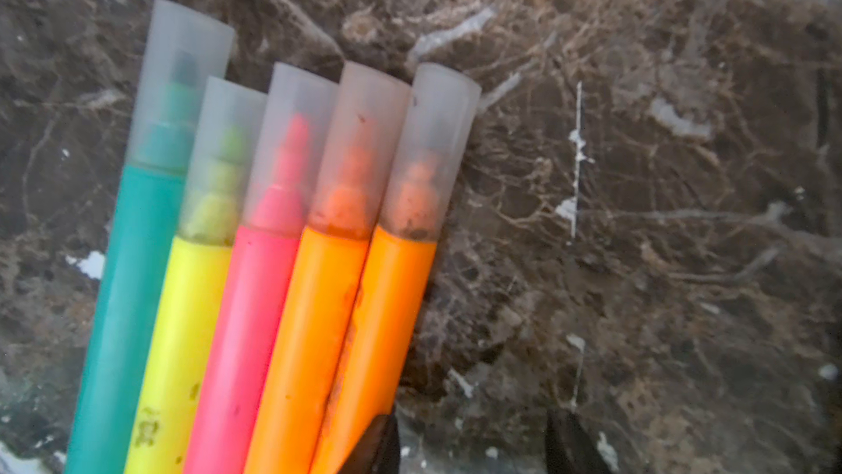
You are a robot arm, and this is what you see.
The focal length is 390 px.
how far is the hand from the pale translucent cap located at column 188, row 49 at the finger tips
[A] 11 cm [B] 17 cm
[A]
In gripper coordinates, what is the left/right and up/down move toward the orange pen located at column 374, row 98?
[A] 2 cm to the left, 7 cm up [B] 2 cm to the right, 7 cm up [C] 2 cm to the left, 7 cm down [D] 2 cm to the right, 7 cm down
[A]
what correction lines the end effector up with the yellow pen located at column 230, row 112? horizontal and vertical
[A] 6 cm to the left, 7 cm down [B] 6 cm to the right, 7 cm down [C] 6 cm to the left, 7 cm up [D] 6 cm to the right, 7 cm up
[C]
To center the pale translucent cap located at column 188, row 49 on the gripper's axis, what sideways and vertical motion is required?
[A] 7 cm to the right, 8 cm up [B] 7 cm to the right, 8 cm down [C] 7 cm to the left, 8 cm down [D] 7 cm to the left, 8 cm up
[D]
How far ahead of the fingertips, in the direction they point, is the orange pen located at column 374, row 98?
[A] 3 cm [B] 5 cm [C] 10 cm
[A]
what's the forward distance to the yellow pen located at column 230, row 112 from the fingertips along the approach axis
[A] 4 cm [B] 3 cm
[B]
